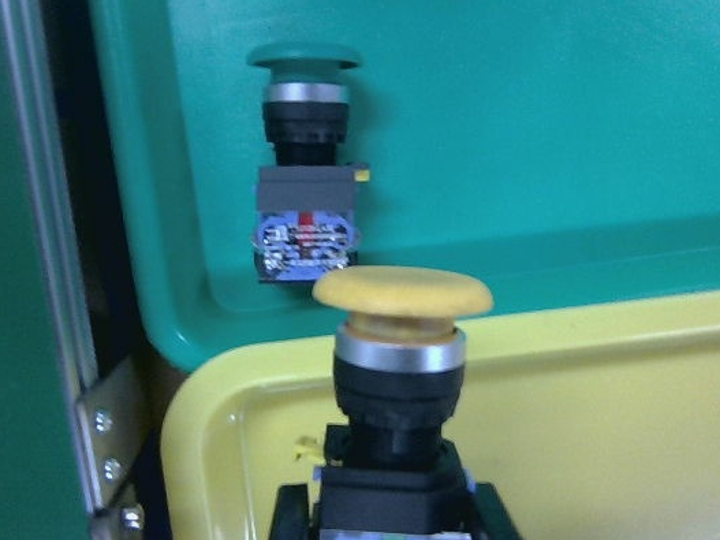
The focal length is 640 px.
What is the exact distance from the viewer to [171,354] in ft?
0.701

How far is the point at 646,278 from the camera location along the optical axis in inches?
9.54

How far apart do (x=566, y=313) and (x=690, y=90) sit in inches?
3.98

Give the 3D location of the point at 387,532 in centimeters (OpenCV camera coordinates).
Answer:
(0.6, 5.7, 13.6)

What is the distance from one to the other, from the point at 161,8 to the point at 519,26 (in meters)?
0.128

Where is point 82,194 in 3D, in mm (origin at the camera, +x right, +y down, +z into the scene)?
(-83, -22, 187)

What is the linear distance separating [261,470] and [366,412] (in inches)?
4.80

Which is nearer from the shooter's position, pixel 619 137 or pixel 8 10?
pixel 8 10

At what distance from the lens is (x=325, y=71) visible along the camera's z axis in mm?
206

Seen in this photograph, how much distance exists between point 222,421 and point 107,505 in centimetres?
5.0

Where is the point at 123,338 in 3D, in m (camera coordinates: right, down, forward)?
(-0.081, 0.023, 0.214)

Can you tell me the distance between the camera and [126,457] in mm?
198

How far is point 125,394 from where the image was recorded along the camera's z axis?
20.6cm

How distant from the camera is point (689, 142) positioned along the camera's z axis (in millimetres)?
248

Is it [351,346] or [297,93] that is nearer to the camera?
[351,346]

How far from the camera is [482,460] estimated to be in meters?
0.253

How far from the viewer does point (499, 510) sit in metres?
0.139

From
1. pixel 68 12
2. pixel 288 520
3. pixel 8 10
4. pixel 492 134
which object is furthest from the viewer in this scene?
pixel 492 134

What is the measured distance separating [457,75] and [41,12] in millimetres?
138

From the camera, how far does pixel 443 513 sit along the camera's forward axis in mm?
139

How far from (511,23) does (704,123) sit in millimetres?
84

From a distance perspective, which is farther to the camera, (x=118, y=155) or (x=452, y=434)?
(x=452, y=434)

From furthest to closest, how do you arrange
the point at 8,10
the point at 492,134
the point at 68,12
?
the point at 492,134 → the point at 68,12 → the point at 8,10
